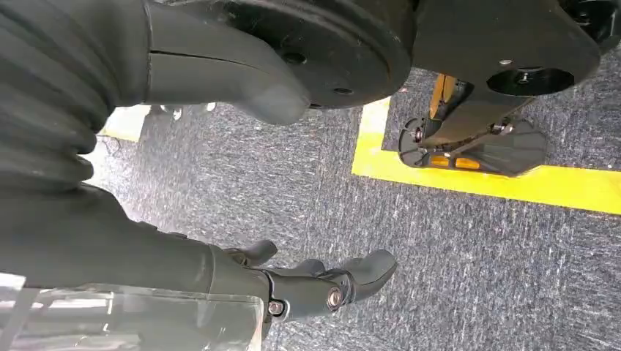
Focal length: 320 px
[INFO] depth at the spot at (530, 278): 45.8 cm.
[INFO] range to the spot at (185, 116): 111.5 cm.
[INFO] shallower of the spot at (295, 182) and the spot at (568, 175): The spot at (568, 175).
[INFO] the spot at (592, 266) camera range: 41.9 cm.
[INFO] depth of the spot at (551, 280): 44.3 cm.
